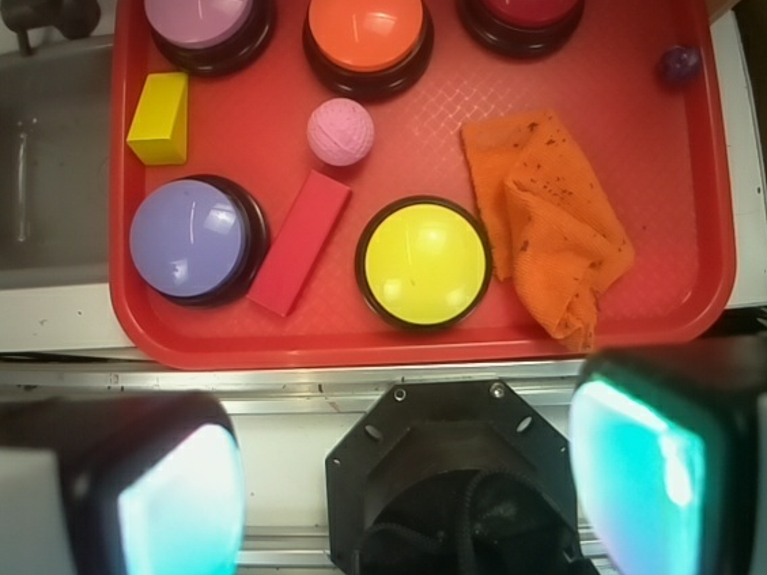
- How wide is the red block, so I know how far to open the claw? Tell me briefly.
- roughly 27 mm
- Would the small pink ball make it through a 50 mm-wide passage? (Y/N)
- Y.
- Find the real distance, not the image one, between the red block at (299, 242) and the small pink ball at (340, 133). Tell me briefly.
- Just about 70 mm.
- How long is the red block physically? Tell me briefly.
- It measures roughly 89 mm.
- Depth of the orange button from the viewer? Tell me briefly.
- I'd say 263 mm.
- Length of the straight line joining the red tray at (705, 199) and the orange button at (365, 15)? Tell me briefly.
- I'd say 251 mm.
